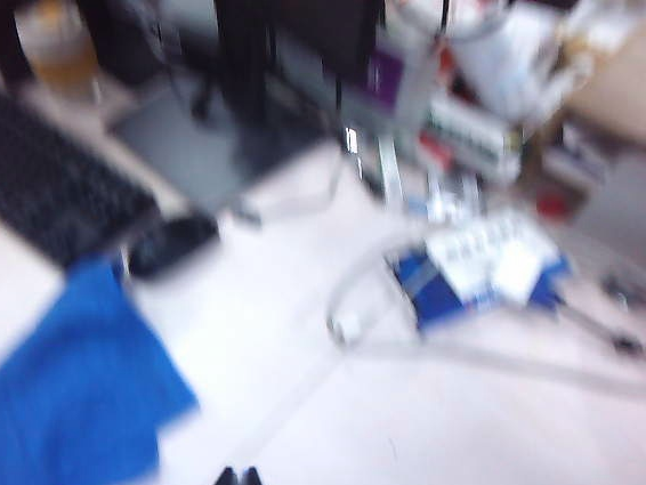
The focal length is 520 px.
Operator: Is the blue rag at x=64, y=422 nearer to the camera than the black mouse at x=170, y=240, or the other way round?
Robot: The blue rag.
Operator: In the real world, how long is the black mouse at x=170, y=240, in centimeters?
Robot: 10.4 cm.
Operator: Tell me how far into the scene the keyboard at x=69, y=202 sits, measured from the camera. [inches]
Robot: 23.8 in.
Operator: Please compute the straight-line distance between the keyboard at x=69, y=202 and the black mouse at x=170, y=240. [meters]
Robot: 0.133 m.
